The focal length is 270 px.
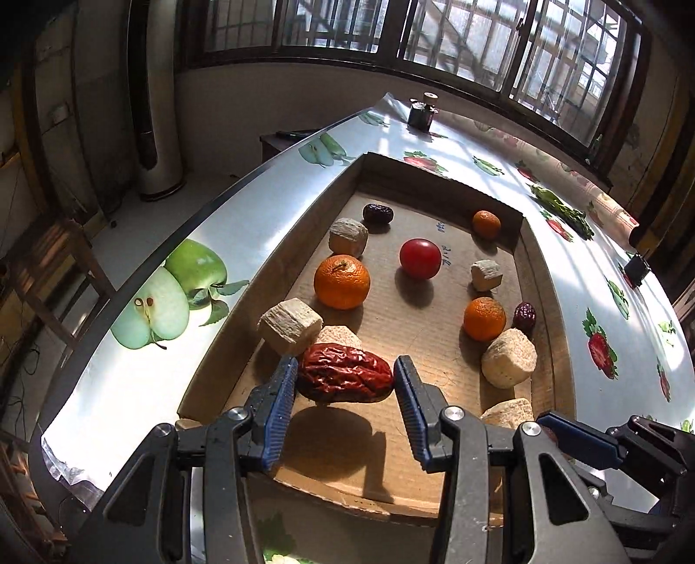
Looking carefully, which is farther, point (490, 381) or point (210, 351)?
point (490, 381)

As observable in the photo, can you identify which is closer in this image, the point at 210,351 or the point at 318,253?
the point at 210,351

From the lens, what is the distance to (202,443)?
0.214 feet

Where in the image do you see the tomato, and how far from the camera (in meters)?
(419, 258), 0.184 meters

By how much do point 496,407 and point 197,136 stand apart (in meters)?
2.020

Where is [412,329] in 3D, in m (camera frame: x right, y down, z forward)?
(0.044, 0.025, 0.172)

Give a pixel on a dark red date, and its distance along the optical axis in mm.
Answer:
(524, 316), 176 mm

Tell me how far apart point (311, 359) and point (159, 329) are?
4.02 inches

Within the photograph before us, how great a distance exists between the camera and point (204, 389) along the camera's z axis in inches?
4.07

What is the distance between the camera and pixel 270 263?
147 mm

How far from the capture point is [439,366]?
157 mm

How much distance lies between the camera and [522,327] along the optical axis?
176 millimetres

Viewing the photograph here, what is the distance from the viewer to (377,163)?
0.273m

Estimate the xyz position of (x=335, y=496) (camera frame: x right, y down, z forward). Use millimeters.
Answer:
(-4, 75, 77)

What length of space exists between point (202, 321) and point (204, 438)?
98 mm

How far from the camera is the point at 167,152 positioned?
1.260 metres

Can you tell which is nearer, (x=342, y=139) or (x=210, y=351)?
(x=210, y=351)

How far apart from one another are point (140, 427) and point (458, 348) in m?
0.203

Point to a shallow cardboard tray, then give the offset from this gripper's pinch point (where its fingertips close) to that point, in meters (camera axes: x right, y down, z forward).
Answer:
(539, 278), offset (0.179, -0.048, 0.070)

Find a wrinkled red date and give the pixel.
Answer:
(345, 378)

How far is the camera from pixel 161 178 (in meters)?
1.320
